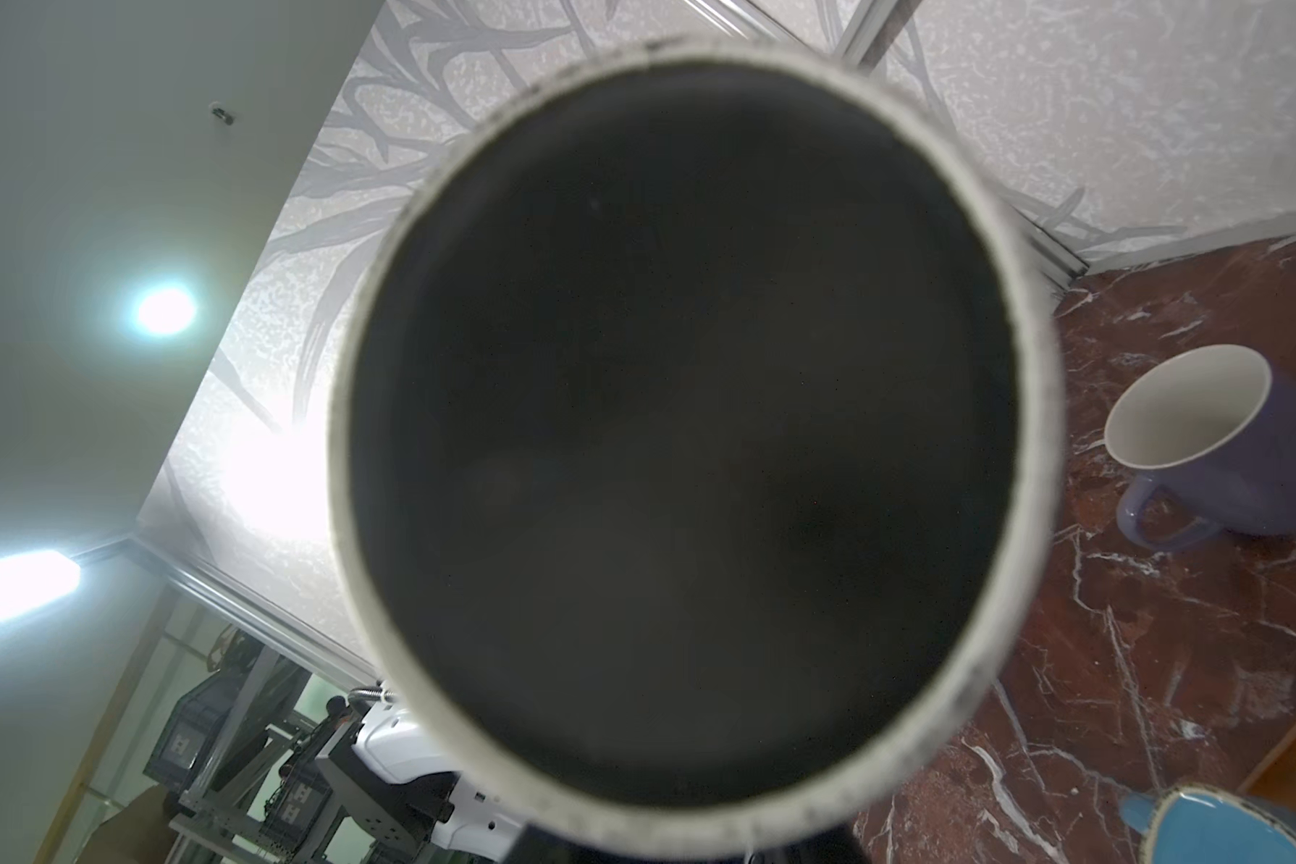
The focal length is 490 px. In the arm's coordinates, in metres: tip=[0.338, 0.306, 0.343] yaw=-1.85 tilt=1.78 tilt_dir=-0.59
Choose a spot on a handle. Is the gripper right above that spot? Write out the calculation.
Handle: pixel (1199, 530)
Spot straight below the gripper: below the picture
Error right in the picture ≈ 0.176 m
Error up in the picture ≈ 0.223 m
Picture right, in the arm's axes = (cos(yaw), sin(yaw)) = (cos(-1.85), sin(-1.85)) = (-0.276, -0.961)
Picture up, in the arm's axes = (-sin(yaw), cos(yaw)) = (0.961, -0.276)
Move = error right × picture right + error up × picture up = 0.176 × (-0.276, -0.961) + 0.223 × (0.961, -0.276) = (0.166, -0.231) m
Goal = tip + move = (0.338, 0.306) + (0.166, -0.231) = (0.504, 0.075) m
Distance to move = √(0.166² + (-0.231)²) = 0.284 m
Lined up (within 0.02 m)? 0.284 ≥ 0.02, so no
